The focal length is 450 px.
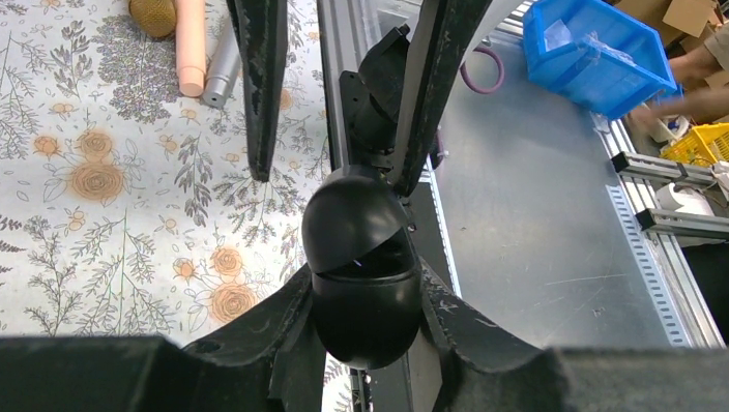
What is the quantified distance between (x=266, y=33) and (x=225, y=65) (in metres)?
0.43

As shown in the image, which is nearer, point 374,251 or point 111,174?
point 374,251

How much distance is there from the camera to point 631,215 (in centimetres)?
71.3

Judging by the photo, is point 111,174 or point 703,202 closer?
point 111,174

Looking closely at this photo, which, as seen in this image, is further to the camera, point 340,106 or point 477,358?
point 340,106

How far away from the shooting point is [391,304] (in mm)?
88

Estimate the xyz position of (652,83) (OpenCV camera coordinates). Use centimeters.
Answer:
(48.9, -20.8, 73.9)

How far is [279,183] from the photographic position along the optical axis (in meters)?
0.49

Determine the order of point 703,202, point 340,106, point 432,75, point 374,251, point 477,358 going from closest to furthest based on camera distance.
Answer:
1. point 477,358
2. point 374,251
3. point 432,75
4. point 340,106
5. point 703,202

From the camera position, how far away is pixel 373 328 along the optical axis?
89mm

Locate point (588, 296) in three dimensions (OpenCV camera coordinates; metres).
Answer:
(0.302, 0.122, 0.589)

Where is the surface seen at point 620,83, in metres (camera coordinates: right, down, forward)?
(0.439, -0.210, 0.750)

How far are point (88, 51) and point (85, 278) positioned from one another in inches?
10.12

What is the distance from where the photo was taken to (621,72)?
2.398 feet

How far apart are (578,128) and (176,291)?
69.4 centimetres

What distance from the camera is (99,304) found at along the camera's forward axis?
1.220 feet

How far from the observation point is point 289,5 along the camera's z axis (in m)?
0.64

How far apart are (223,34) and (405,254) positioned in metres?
0.52

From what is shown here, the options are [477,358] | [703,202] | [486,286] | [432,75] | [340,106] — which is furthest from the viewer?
[703,202]

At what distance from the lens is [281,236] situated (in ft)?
1.52

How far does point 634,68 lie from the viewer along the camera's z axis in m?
0.72

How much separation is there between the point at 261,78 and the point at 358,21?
2.006ft

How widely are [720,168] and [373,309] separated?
1.02 m
